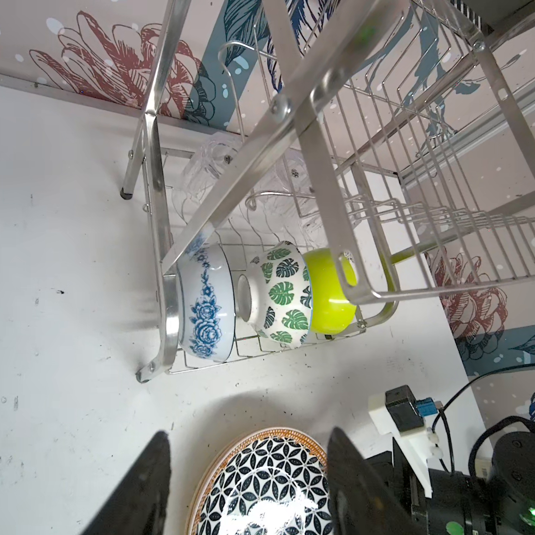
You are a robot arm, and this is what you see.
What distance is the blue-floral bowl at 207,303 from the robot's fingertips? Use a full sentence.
The distance separating the blue-floral bowl at 207,303 from the fingertips is 18.5 centimetres.
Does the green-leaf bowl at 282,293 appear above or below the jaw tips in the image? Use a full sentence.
The green-leaf bowl at 282,293 appears above the jaw tips in the image.
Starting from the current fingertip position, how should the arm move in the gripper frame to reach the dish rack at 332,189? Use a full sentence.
Reaching the dish rack at 332,189 means the fingers travel 3.3 centimetres to the right, 6.0 centimetres up and 5.2 centimetres forward.
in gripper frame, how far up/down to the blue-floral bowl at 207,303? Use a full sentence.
The up/down offset of the blue-floral bowl at 207,303 from the tool axis, in the gripper's frame, is 6.3 centimetres down.
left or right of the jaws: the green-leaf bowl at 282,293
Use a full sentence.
Horizontally, the green-leaf bowl at 282,293 is offset from the gripper to the right.
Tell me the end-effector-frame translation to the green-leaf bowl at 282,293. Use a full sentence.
The TCP reaches the green-leaf bowl at 282,293 after a tool-frame translation of 4.1 centimetres to the right, 8.2 centimetres down and 21.7 centimetres forward.
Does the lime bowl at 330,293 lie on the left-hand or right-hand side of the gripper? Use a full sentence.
Relative to the gripper, the lime bowl at 330,293 is on the right.
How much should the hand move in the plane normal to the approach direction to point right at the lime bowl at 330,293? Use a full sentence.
The in-plane displacement from the gripper axis to the lime bowl at 330,293 amounts to 10.4 centimetres to the right and 10.5 centimetres down.
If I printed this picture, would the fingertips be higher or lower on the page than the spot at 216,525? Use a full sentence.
In the picture, the fingertips appear higher than the spot at 216,525.
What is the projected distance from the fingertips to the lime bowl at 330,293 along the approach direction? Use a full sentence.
Ignoring sideways offset, the lime bowl at 330,293 is ahead of the fingertips along the gripper's pointing direction by 25.4 centimetres.
